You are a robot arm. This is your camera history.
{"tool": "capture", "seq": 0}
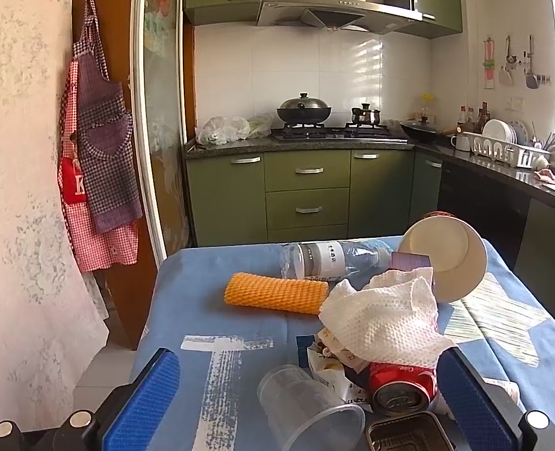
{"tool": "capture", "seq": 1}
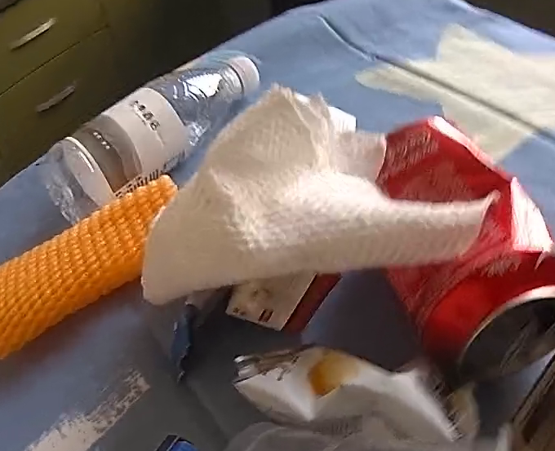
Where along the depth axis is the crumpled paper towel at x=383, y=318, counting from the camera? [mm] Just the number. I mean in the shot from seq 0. 261
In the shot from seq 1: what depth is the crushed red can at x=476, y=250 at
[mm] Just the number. 167
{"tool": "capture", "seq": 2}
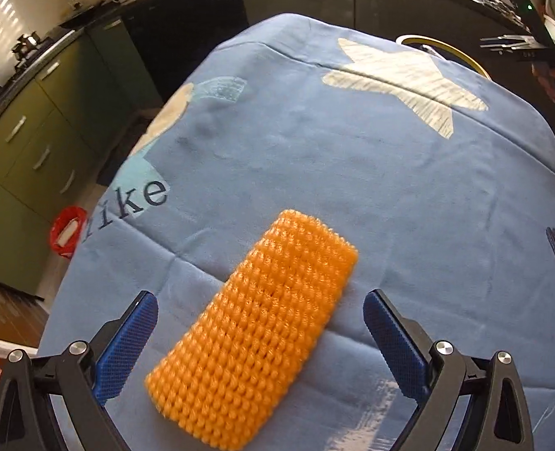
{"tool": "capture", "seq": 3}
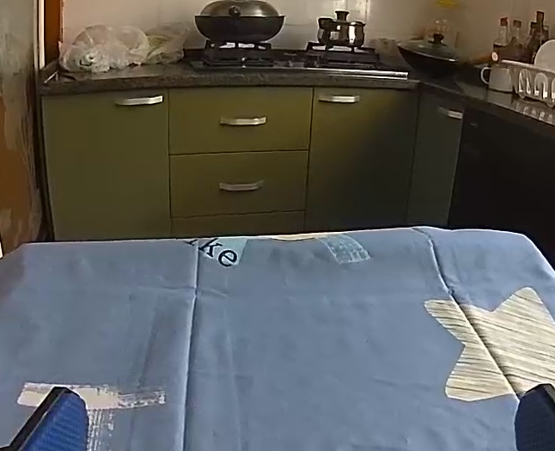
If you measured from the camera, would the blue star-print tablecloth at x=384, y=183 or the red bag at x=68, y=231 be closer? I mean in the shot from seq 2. blue star-print tablecloth
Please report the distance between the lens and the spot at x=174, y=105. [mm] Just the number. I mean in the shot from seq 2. 238
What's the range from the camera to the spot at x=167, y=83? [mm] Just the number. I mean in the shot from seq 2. 1086
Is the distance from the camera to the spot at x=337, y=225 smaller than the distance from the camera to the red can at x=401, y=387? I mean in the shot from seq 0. no
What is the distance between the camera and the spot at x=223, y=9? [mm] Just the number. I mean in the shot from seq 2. 677
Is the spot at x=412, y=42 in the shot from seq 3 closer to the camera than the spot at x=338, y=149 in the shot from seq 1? no
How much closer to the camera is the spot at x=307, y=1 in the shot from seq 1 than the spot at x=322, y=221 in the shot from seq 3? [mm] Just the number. 521
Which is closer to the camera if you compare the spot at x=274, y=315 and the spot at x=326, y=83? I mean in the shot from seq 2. spot at x=274, y=315
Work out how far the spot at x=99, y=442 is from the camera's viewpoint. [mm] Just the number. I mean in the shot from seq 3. 326
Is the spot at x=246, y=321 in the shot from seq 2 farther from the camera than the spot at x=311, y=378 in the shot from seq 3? no
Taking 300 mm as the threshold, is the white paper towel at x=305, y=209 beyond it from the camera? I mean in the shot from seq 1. no
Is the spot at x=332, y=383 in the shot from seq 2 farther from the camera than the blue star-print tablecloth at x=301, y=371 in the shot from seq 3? no
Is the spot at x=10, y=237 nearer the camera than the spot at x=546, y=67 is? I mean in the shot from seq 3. yes
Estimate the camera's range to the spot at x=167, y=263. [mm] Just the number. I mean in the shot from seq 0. 542
